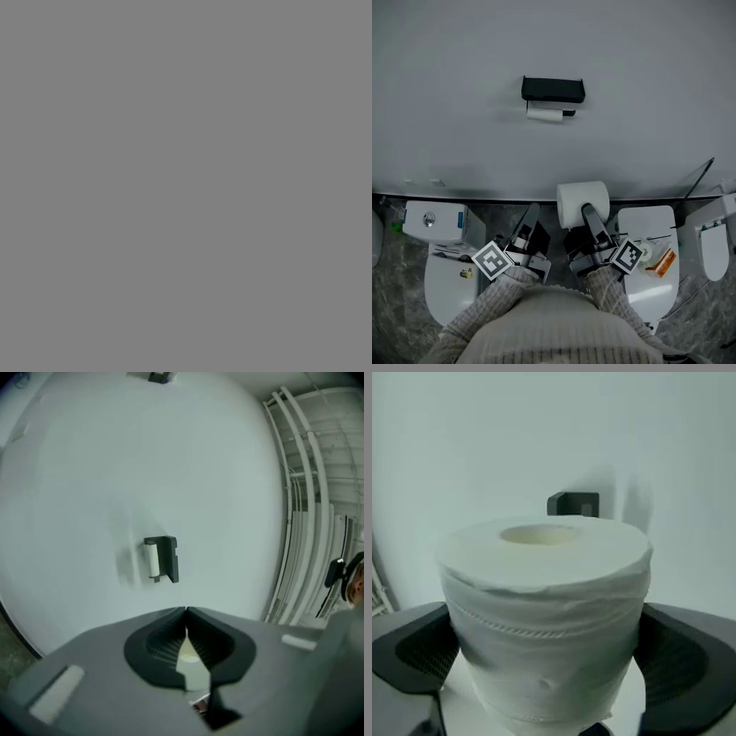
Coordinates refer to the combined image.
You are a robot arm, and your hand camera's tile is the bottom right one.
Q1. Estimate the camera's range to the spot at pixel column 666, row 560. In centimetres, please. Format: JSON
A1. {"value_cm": 41.6}

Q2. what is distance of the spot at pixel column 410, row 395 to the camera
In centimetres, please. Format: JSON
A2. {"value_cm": 34.4}

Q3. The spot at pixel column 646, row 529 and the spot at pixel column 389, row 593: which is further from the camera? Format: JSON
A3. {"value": "spot at pixel column 389, row 593"}

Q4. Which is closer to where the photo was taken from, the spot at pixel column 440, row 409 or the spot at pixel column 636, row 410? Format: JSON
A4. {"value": "spot at pixel column 636, row 410"}

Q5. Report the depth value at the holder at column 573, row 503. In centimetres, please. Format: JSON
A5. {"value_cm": 39.3}

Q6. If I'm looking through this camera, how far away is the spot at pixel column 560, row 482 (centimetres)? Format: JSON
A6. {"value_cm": 38.1}

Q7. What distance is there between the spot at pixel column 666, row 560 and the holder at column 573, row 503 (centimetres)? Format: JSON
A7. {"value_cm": 27.1}

